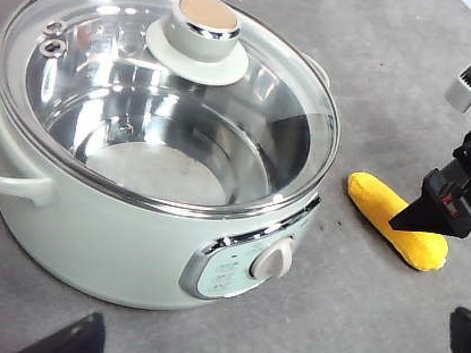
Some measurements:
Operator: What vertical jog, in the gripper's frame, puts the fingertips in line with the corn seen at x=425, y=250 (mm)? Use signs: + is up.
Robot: -134
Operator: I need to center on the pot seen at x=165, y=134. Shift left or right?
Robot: left
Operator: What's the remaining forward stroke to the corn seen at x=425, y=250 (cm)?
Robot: 36
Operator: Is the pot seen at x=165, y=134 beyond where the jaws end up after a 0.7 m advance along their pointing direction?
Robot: Nope
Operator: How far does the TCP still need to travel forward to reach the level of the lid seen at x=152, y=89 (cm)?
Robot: 35
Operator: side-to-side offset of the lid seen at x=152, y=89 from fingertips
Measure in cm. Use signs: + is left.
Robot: 11
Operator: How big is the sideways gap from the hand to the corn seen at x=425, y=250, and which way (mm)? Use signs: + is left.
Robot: -146
